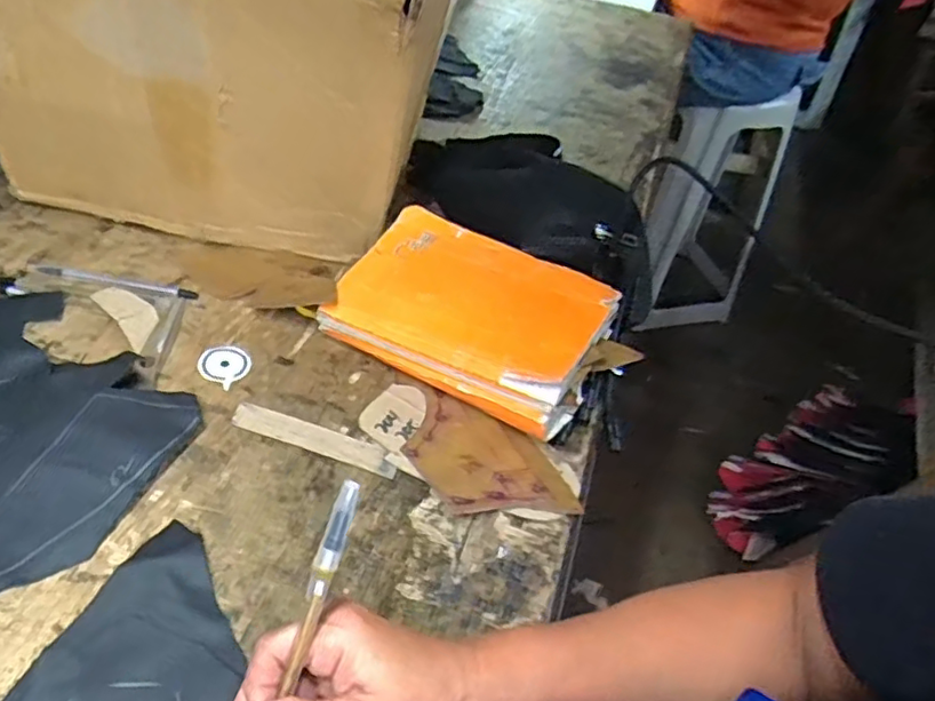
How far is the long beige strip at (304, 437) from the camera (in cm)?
49.0
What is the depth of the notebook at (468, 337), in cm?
53.2
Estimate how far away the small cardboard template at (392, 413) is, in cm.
51.1
